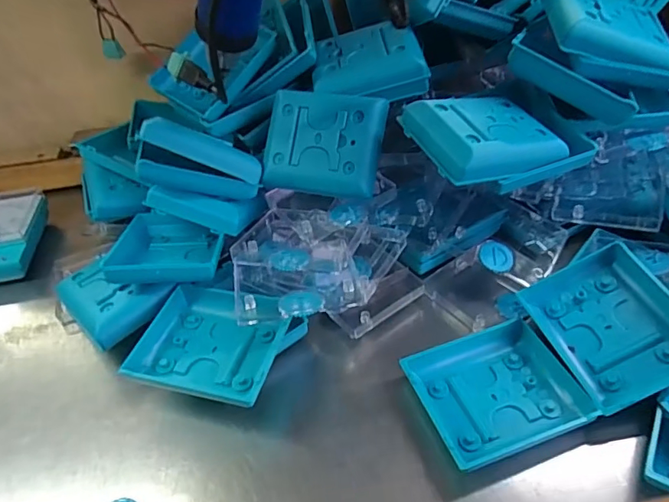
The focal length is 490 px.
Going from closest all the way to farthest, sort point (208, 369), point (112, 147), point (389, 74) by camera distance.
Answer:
point (208, 369)
point (389, 74)
point (112, 147)

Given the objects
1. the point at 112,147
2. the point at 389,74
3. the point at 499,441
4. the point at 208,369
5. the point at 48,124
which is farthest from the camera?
the point at 48,124

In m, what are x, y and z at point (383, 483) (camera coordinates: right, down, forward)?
(0.033, 0.159, 0.332)

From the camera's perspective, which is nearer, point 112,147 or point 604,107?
point 604,107

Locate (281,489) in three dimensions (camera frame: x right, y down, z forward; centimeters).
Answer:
(-3.7, 16.8, 34.2)

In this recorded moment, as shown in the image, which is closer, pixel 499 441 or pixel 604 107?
pixel 499 441

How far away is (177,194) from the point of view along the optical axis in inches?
17.92

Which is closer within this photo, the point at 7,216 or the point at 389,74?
the point at 389,74

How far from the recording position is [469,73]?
56.8 cm

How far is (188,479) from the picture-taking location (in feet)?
1.158

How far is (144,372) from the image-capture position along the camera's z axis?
0.382m

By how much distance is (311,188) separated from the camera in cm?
44.8

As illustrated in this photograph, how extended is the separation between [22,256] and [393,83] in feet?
1.360

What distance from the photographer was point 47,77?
1.990 feet

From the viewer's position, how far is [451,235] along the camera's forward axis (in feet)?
1.507

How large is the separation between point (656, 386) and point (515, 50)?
11.00 inches

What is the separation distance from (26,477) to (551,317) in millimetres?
425

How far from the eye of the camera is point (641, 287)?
38.6 cm

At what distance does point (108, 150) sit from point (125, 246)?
0.127 m

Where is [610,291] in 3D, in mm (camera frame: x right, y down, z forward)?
(226, 33, 399)

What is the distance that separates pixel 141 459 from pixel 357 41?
425 millimetres

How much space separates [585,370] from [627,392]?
3.2 centimetres

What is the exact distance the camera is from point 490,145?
365 millimetres
